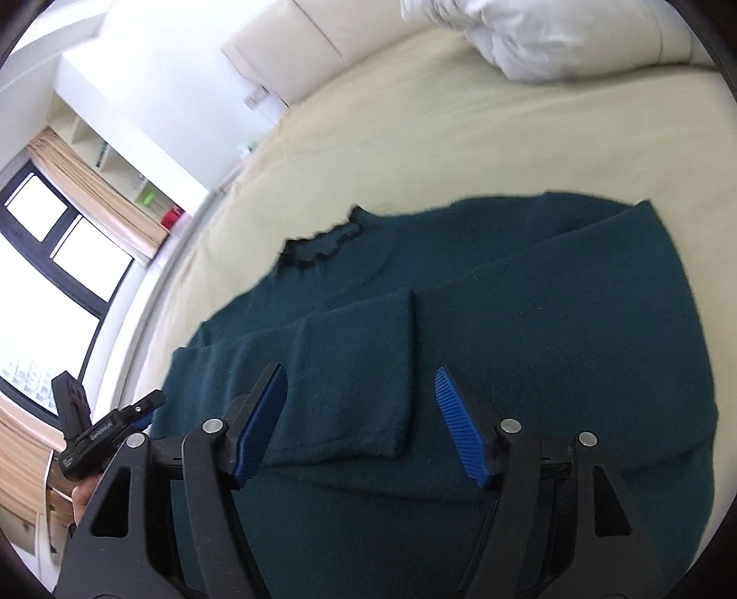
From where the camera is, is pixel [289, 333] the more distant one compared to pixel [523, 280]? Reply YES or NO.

YES

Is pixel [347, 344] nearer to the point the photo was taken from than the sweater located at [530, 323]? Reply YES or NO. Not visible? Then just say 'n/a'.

NO

